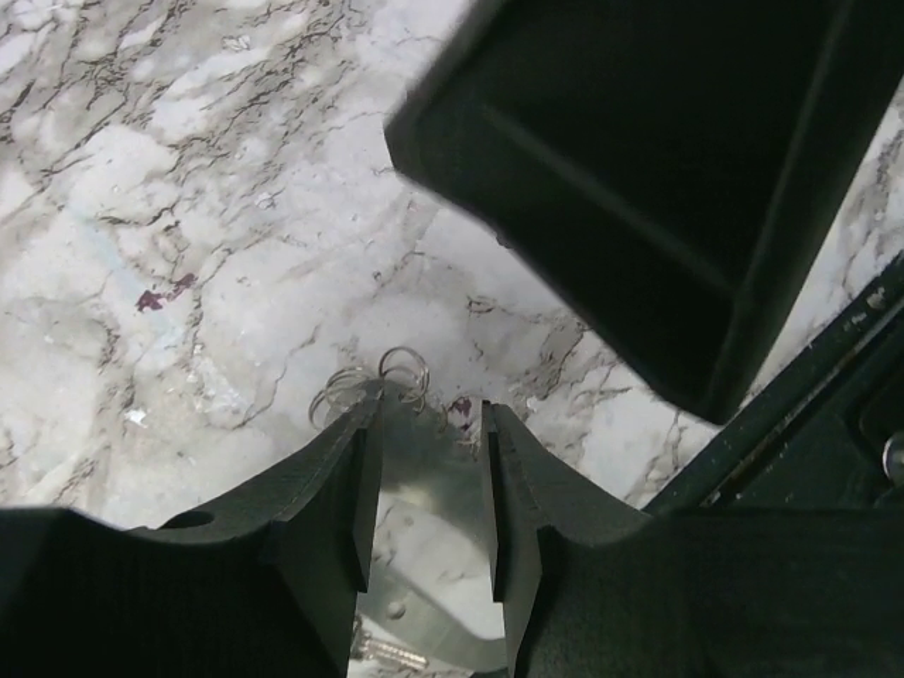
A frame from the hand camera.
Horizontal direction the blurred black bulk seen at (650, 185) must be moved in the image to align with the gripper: left.
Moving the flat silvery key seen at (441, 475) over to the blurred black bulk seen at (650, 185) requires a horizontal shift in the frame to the right.
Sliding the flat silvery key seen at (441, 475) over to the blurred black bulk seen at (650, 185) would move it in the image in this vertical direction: up.
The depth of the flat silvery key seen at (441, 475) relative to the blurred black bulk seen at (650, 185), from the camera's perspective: farther.
